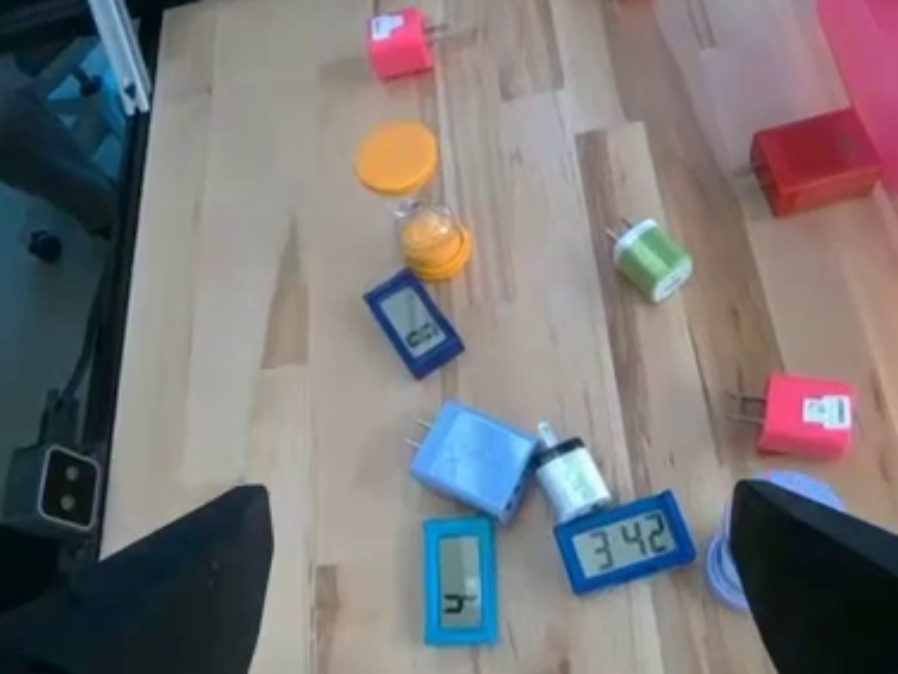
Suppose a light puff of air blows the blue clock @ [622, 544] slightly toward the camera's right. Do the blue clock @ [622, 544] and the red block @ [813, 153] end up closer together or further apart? closer together
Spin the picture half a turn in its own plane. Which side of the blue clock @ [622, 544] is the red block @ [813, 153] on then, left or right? left
